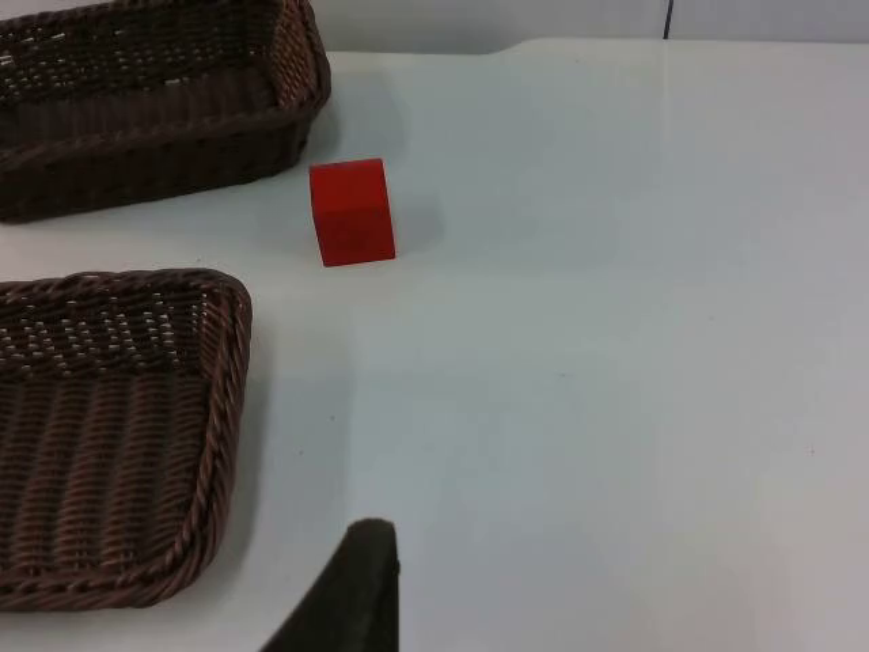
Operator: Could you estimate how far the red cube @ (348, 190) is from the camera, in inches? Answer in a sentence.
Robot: Seen from the camera, the red cube @ (348, 190) lies at a depth of 21.0 in.
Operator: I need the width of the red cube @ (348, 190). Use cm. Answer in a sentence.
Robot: To grasp the red cube @ (348, 190), the gripper must open about 4.8 cm.
